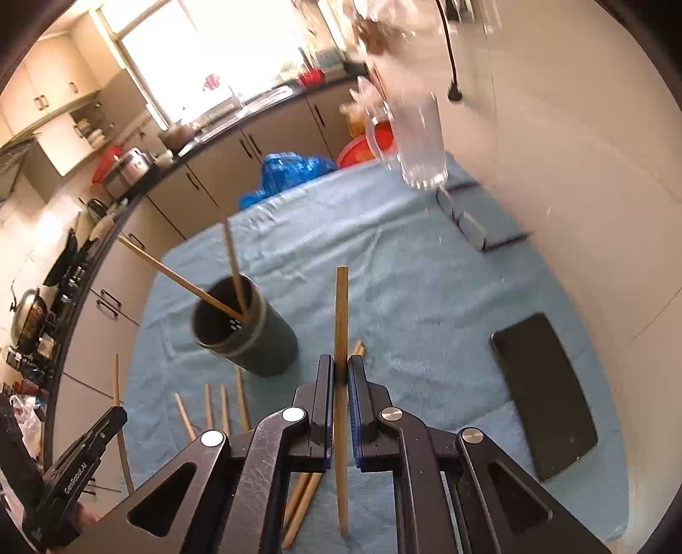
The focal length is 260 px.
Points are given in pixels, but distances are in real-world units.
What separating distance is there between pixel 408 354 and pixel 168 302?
17.98 inches

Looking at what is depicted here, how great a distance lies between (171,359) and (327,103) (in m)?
1.293

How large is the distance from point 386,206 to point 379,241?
79 millimetres

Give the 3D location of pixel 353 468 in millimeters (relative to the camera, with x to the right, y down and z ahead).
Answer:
(16, 163, 208)

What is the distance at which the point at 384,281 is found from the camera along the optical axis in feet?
1.037

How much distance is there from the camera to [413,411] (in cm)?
22.3

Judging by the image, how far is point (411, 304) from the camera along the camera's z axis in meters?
0.287

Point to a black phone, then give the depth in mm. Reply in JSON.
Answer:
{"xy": [546, 392], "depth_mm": 174}

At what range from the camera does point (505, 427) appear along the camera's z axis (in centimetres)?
18.1

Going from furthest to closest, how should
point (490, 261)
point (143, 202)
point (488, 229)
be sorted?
point (143, 202)
point (488, 229)
point (490, 261)

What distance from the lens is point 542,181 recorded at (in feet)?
1.050

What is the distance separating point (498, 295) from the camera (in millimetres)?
255

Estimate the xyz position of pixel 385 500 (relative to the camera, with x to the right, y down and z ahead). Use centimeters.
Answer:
(4.4, 18.6, 18.0)

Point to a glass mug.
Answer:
(422,145)

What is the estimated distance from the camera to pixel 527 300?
0.238 metres

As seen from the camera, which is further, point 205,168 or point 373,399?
point 205,168

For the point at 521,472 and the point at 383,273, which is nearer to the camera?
the point at 521,472

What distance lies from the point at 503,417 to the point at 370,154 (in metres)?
0.861

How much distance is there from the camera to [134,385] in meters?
0.357
